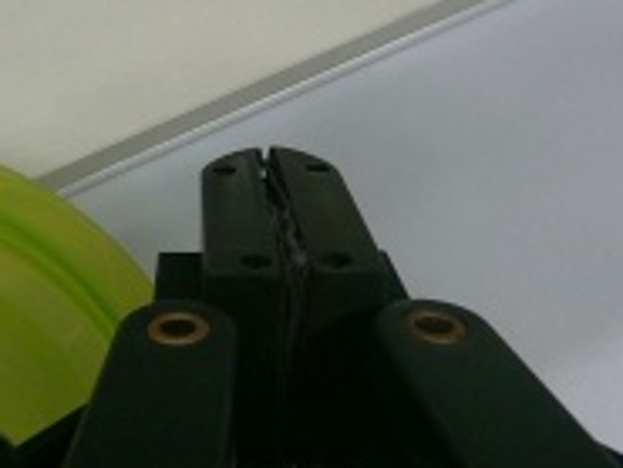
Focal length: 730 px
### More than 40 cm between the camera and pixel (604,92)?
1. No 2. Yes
1

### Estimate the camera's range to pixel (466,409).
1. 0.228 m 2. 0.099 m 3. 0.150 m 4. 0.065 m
4

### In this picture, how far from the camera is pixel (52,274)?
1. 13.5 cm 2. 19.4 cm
1

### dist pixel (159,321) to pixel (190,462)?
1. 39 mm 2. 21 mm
2

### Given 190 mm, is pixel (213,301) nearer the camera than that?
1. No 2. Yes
2

